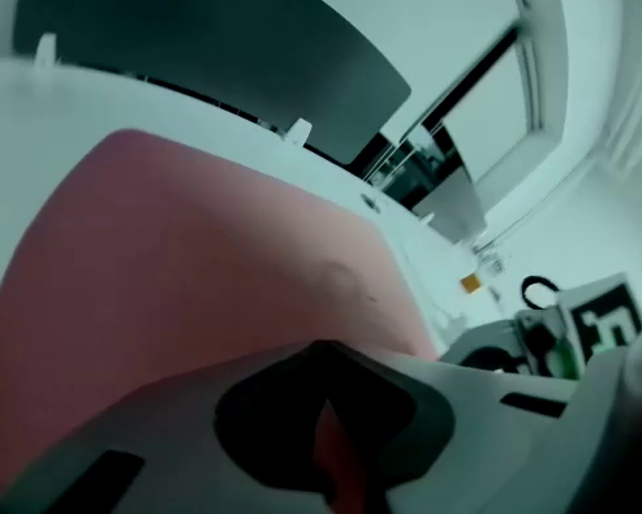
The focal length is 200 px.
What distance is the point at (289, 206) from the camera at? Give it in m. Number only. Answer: 0.228
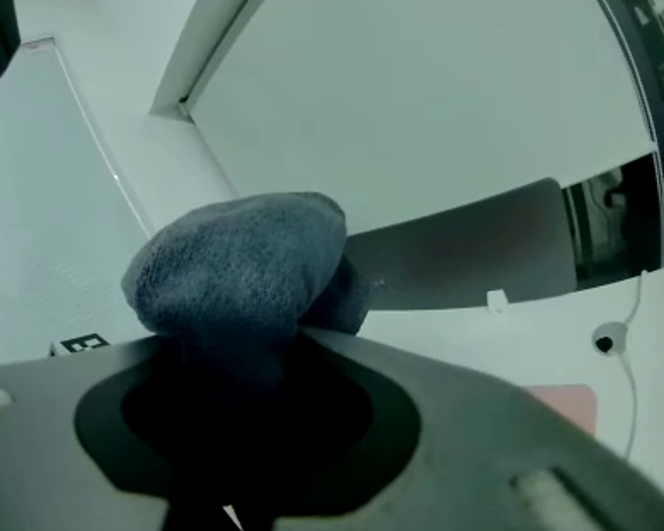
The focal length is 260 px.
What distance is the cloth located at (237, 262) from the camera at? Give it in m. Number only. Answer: 0.092
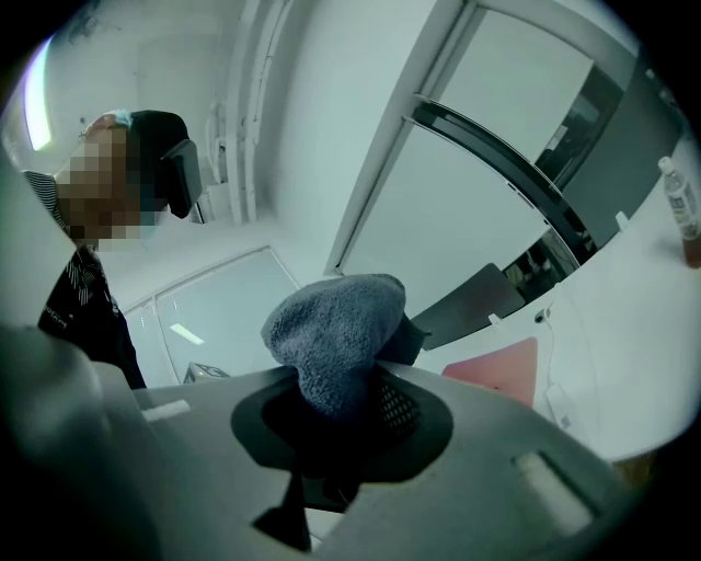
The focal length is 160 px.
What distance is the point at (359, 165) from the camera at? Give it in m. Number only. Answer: 0.681
